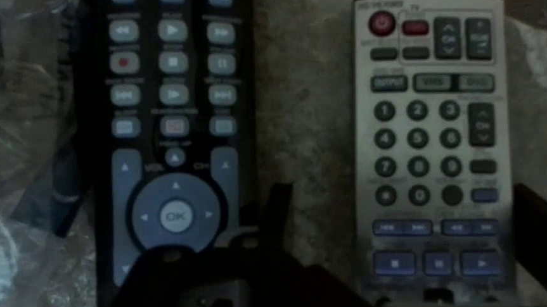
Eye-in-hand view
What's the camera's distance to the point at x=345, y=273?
Maybe 6.4 in.
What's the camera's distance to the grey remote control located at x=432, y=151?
Maybe 5.5 in.
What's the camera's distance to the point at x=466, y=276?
Maybe 5.4 in.
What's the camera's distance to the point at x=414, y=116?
Maybe 5.6 in.
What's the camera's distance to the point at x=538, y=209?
Maybe 5.3 in.
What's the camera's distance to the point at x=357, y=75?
Maybe 5.7 in.
